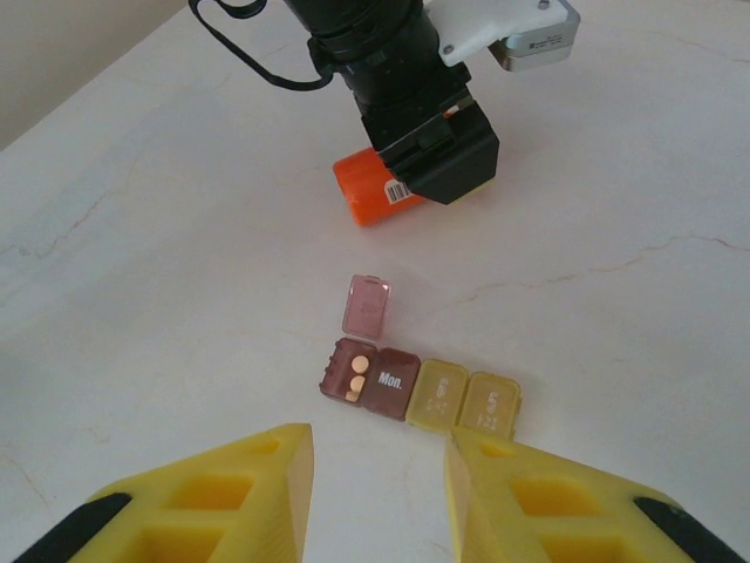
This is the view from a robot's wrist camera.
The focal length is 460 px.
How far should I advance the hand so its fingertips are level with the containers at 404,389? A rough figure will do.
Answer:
14 cm.
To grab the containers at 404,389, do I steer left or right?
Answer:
Right.
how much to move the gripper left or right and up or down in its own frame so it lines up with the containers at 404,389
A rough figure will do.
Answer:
2 cm right, 10 cm down.
